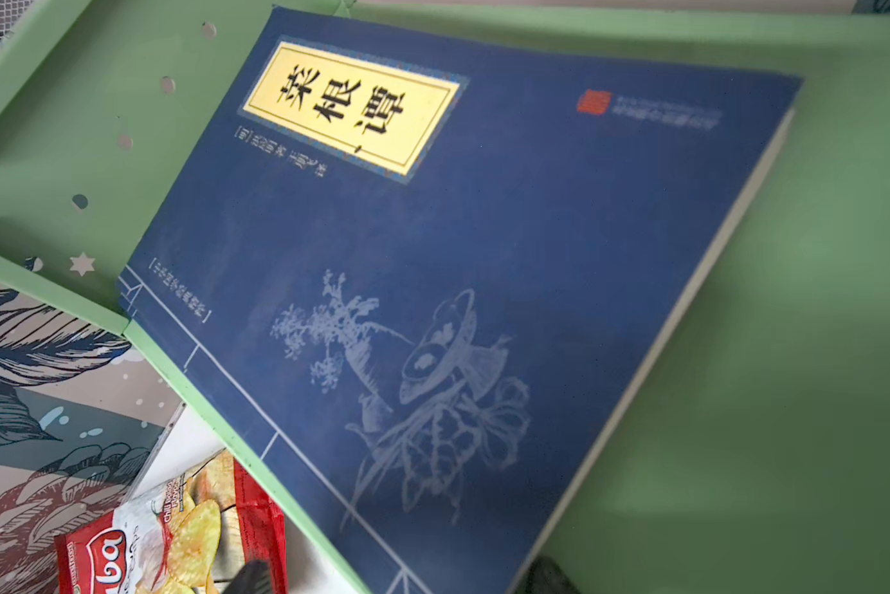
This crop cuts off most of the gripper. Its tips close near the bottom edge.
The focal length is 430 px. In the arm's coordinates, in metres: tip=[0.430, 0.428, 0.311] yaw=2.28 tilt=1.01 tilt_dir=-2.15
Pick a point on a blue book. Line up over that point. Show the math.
Blue book: pixel (436, 300)
Spot straight below the gripper: (400, 580)
Offset right in the picture ≈ 0.014 m
Offset up in the picture ≈ 0.059 m
Picture right, in the arm's axes = (cos(yaw), sin(yaw)) = (cos(2.28), sin(2.28)) = (-0.651, 0.759)
Picture up, in the arm's axes = (-sin(yaw), cos(yaw)) = (-0.759, -0.651)
Move = offset right × picture right + offset up × picture up = 0.014 × (-0.651, 0.759) + 0.059 × (-0.759, -0.651) = (-0.054, -0.028) m
Target = tip + move = (0.430, 0.428) + (-0.054, -0.028) = (0.376, 0.400) m
Length of the move = √((-0.054)² + (-0.028)²) = 0.061 m
Lined up before the move (within 0.02 m)? 0.061 ≥ 0.02, so no
